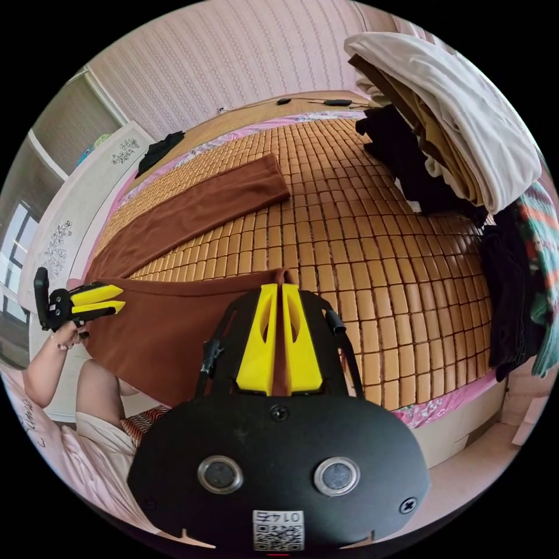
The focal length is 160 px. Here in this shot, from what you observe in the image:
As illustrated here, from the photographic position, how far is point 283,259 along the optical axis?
0.24 metres

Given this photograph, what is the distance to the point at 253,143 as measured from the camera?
1.445 feet

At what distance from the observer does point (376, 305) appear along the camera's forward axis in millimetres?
189

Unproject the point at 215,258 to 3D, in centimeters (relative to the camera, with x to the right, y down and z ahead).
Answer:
(-12.0, -5.0, 28.1)

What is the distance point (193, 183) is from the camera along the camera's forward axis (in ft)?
1.41

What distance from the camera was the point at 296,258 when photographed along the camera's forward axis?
23.8 centimetres

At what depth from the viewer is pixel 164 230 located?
0.36 meters

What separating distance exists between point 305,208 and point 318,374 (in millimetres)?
272

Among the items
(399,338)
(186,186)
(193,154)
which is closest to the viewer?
(399,338)

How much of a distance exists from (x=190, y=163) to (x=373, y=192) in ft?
2.38

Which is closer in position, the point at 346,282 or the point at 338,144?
the point at 346,282

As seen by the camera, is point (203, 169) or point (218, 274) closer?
point (218, 274)

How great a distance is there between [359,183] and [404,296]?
9.24 inches

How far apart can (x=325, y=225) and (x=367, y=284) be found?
117 mm

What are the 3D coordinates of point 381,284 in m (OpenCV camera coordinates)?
(0.135, -0.001, 0.194)

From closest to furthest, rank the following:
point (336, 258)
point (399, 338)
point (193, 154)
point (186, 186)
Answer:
point (399, 338) < point (336, 258) < point (186, 186) < point (193, 154)

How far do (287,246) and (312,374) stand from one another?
0.695ft

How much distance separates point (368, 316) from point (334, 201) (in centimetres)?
20.7

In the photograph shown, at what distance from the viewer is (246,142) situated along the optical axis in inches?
18.06

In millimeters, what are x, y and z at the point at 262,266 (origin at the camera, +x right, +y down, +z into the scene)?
(-29, -28, 247)

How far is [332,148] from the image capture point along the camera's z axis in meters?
0.33

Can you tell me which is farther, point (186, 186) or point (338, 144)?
point (186, 186)

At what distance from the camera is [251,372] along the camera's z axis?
0.205ft
